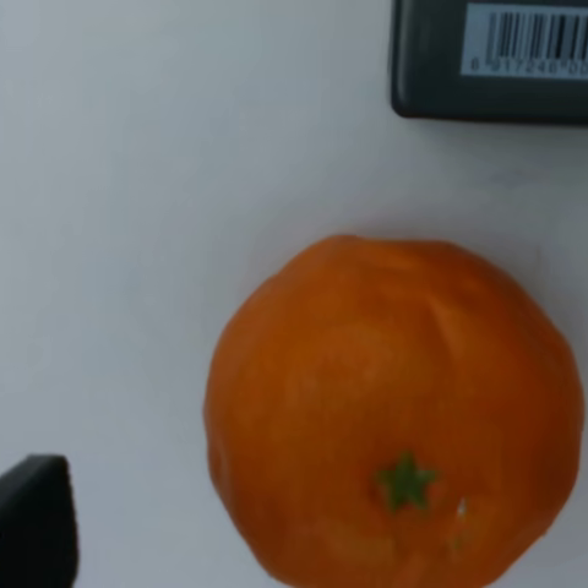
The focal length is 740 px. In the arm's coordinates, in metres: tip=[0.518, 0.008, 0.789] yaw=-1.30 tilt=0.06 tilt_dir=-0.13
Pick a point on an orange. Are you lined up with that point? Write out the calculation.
Orange: pixel (391, 406)
Where the gripper would land: (342, 454)
Gap right in the picture ≈ 0.008 m
Gap up in the picture ≈ 0.008 m
Picture right, in the arm's axes = (cos(yaw), sin(yaw)) = (cos(-1.30), sin(-1.30)) = (0.267, -0.964)
Picture up, in the arm's axes = (-sin(yaw), cos(yaw)) = (0.964, 0.267)
Move = gap right · picture right + gap up · picture up = 0.008 · (0.267, -0.964) + 0.008 · (0.964, 0.267) = (0.010, -0.006) m
Target = tip + move = (0.518, 0.008) + (0.010, -0.006) = (0.528, 0.002) m
Distance to move = √(0.010² + (-0.006)²) = 0.012 m
Lined up (within 0.02 m)? 0.012 < 0.02, so yes
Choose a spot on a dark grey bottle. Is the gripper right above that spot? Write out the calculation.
Dark grey bottle: pixel (538, 63)
Where the gripper would land: (342, 454)
Gap right in the picture ≈ 0.039 m
Gap up in the picture ≈ 0.064 m
Picture right, in the arm's axes = (cos(yaw), sin(yaw)) = (cos(-1.30), sin(-1.30)) = (0.267, -0.964)
Picture up, in the arm's axes = (-sin(yaw), cos(yaw)) = (0.964, 0.267)
Move = gap right · picture right + gap up · picture up = 0.039 · (0.267, -0.964) + 0.064 · (0.964, 0.267) = (0.072, -0.021) m
Target = tip + move = (0.518, 0.008) + (0.072, -0.021) = (0.590, -0.013) m
Distance to move = √(0.072² + (-0.021)²) = 0.075 m
Lined up (within 0.02 m)? 0.075 ≥ 0.02, so no
